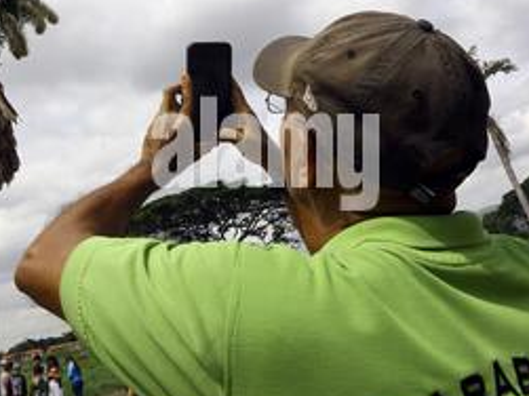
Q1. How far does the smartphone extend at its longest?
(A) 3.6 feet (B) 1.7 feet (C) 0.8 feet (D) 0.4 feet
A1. D

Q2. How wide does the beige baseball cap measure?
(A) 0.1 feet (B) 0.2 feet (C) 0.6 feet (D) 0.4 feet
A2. C

